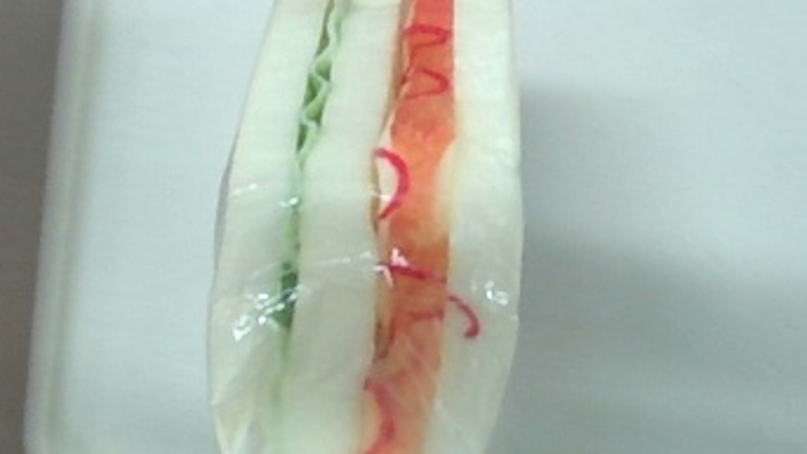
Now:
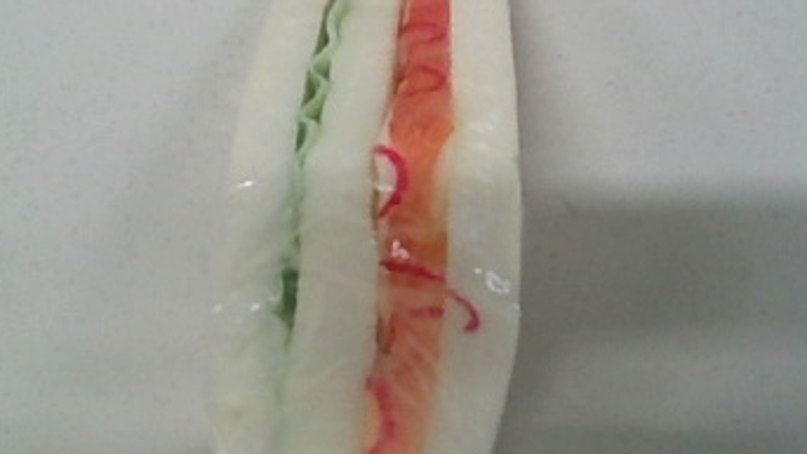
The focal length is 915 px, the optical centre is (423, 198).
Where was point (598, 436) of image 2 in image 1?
[705, 408]
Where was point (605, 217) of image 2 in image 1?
[740, 269]
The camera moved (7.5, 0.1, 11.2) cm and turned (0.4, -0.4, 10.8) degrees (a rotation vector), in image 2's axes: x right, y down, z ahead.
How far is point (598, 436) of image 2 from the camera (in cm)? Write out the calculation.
In image 1: (705, 408)
Lens distortion: small
With the camera's turn undone = (705, 408) rotated by (-0.4, 0.4, -10.8) degrees = (748, 358)
Parallax in x = 748 - 598 = 150 px
Pixels from centre = 748 - 423 = 325 px
Depth = (focal length · move right - pixels from centre · move ahead) / parallax = (915 · 7.5 - 325 · 11.2) / 150 = (6862.5 - 3640) / 150 = 3222.5 / 150 = 21.5 cm
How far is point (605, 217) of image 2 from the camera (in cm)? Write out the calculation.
In image 1: (740, 269)
Lens distortion: small
With the camera's turn undone = (740, 269) rotated by (-0.4, 0.4, -10.8) degrees = (756, 214)
Parallax in x = 756 - 605 = 151 px
Pixels from centre = 756 - 423 = 333 px
Depth = (focal length · move right - pixels from centre · move ahead) / parallax = (915 · 7.5 - 333 · 11.2) / 151 = (6862.5 - 3729.6) / 151 = 3132.9 / 151 = 20.7 cm
